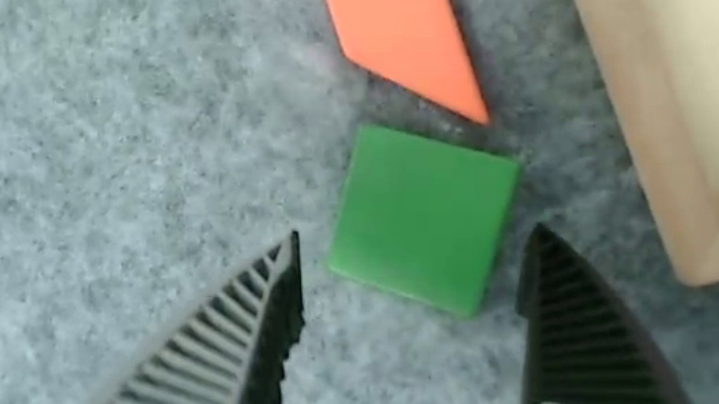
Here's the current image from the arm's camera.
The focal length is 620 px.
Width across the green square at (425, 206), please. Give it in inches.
1.4
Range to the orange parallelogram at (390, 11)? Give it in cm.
13.5
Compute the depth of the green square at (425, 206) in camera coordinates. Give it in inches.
5.3
